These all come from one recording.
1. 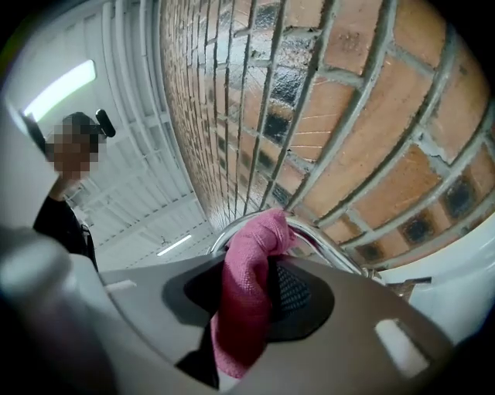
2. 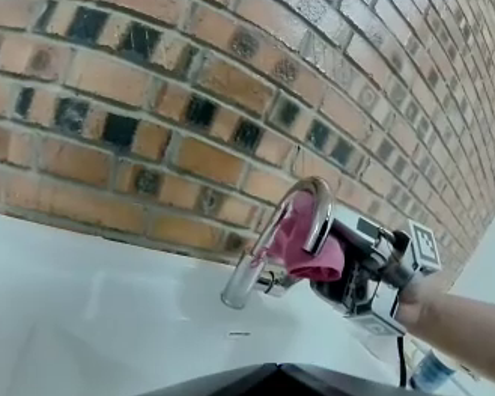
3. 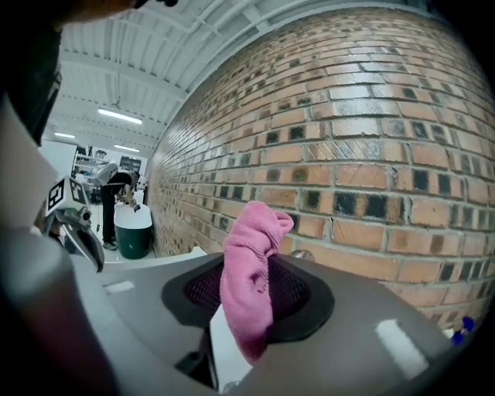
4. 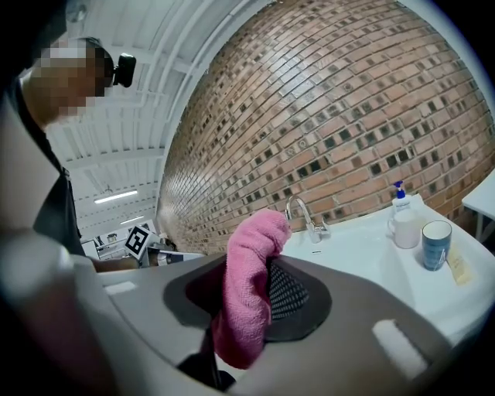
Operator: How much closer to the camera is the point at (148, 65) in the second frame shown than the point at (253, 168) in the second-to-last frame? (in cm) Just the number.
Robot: 7.4
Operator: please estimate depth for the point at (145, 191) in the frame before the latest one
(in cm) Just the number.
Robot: 269.4
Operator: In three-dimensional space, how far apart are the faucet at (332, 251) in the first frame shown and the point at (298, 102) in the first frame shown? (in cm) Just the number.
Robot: 18.2
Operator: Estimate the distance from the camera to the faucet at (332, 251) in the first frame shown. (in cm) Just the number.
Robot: 10.1
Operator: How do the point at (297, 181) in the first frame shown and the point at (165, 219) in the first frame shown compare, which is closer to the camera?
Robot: point at (297, 181) in the first frame shown
